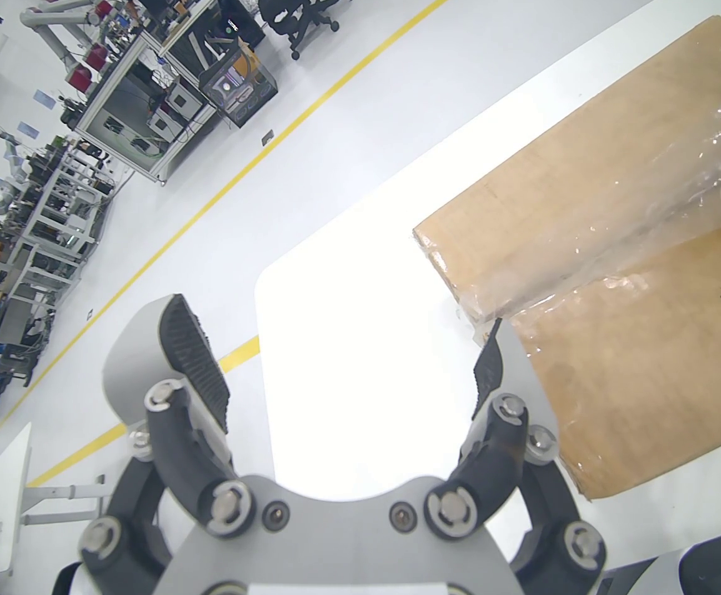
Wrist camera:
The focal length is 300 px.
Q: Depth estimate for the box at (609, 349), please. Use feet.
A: I'd say 0.6 feet.
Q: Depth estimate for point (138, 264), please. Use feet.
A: I'd say 9.1 feet.
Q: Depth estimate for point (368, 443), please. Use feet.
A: I'd say 1.3 feet.
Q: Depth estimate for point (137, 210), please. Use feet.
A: I'd say 11.1 feet.
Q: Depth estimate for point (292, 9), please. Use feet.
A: I'd say 7.9 feet.
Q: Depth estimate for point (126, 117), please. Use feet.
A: I'd say 8.9 feet.
